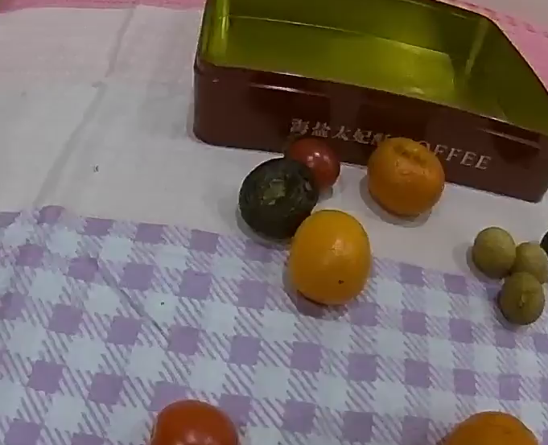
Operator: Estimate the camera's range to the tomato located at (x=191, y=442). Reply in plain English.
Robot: 14.7 centimetres, roughly.
